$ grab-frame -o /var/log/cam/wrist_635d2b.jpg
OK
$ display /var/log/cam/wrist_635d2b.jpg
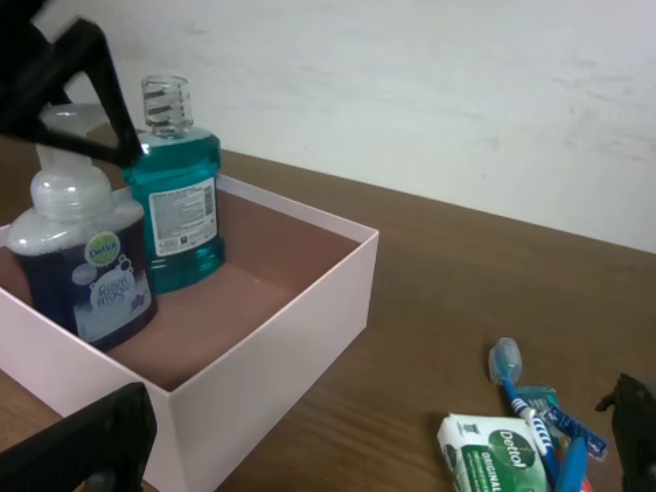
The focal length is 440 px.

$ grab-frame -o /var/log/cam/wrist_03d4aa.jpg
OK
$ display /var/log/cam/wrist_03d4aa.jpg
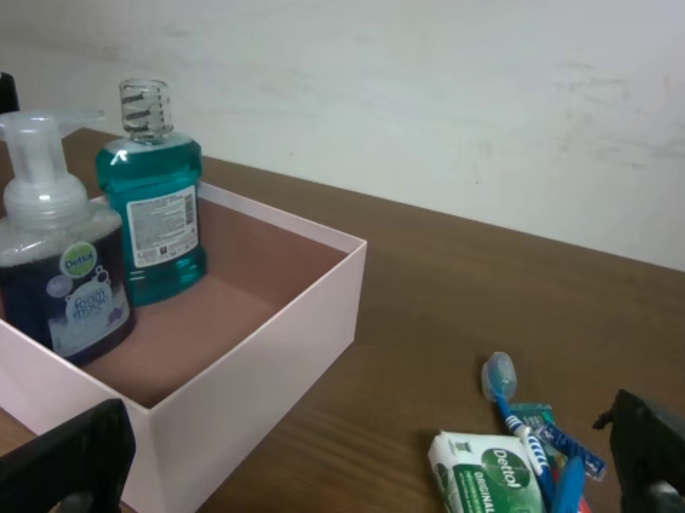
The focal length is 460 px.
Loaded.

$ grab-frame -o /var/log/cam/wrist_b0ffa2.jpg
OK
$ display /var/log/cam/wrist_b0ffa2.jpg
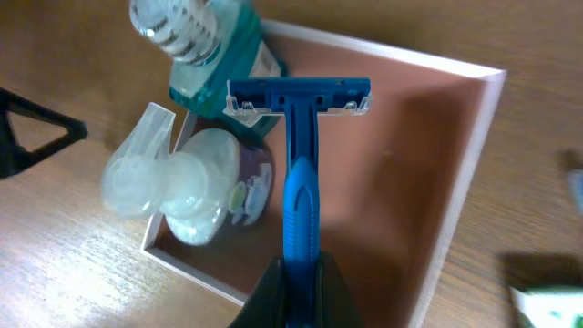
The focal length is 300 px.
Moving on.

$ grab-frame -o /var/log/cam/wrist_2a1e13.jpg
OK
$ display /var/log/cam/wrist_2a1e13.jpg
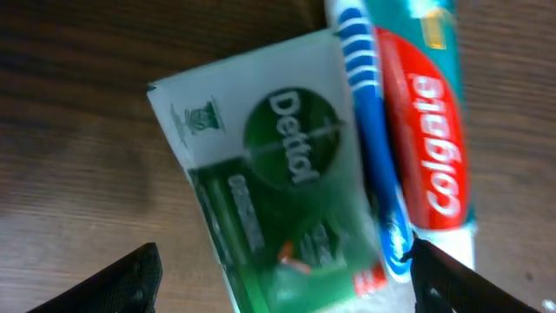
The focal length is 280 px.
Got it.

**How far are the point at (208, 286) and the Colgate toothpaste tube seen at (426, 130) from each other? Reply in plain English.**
Estimated: 10.5 centimeters.

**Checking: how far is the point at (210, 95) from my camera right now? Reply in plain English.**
I'd estimate 7.2 centimeters.

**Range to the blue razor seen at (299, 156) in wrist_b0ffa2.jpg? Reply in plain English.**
Depth: 8.3 centimeters.

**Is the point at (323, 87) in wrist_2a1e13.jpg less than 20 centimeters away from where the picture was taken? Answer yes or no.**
yes

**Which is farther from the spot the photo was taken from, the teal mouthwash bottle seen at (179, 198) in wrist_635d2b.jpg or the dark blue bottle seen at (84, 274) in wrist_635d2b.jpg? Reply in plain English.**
The teal mouthwash bottle is deeper.

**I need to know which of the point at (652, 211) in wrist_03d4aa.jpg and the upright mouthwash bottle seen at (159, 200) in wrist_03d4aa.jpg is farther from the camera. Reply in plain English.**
The more distant is the point at (652, 211) in wrist_03d4aa.jpg.

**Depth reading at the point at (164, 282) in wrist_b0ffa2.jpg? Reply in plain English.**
I'd say 31.3 centimeters.

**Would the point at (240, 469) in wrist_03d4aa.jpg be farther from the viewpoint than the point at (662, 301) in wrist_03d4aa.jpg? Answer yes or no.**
no

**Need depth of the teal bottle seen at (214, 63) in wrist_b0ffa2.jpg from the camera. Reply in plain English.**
Somewhere near 17.2 centimeters.

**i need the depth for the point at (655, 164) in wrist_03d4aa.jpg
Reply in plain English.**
That's 50.6 centimeters.

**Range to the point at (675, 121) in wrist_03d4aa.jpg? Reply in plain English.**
Maybe 48.0 centimeters.

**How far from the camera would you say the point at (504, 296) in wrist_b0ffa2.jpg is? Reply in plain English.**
Depth: 23.6 centimeters.

